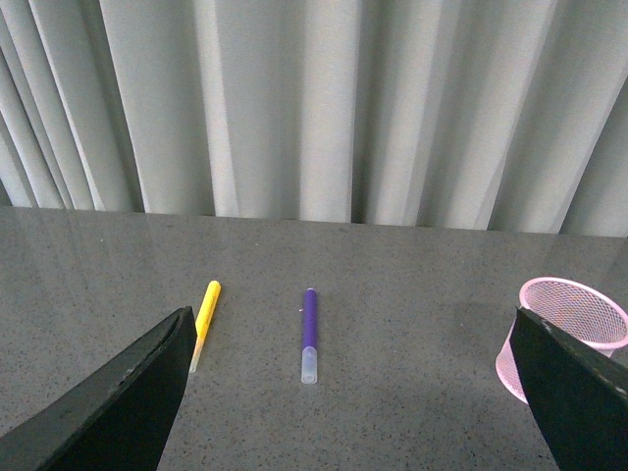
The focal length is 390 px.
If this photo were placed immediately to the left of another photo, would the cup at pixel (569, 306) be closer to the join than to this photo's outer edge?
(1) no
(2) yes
(2)
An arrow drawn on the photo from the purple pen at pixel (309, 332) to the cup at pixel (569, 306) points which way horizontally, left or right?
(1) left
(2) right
(2)
